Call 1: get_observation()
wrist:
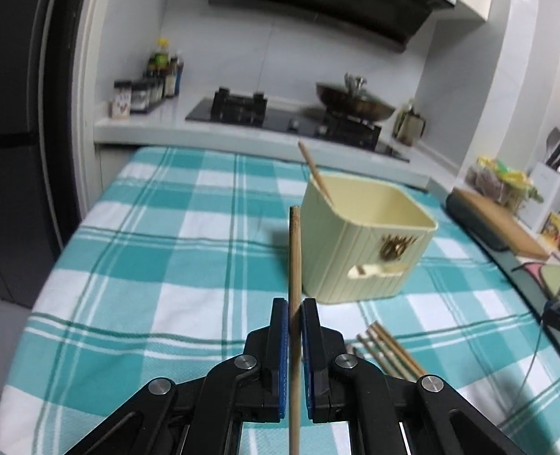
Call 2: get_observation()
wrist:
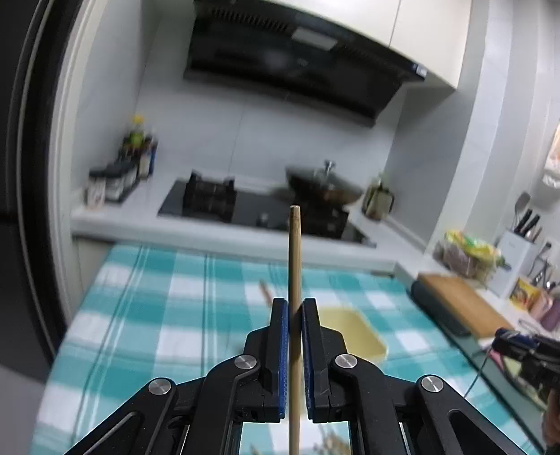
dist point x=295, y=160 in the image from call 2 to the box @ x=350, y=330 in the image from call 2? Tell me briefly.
About 97.6 centimetres apart.
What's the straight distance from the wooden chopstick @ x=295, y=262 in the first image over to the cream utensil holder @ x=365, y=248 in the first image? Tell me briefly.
Somewhere around 17.9 centimetres.
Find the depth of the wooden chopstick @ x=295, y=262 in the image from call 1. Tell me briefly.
About 14.1 centimetres.
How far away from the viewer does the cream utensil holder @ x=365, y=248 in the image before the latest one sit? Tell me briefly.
Roughly 29.7 centimetres from the viewpoint.
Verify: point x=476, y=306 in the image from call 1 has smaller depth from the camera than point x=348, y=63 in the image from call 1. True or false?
true
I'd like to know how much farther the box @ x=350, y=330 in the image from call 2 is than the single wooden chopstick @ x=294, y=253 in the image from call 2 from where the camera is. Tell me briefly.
It's 28.7 centimetres deeper.
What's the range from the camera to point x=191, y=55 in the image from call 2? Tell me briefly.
Around 87.3 centimetres.
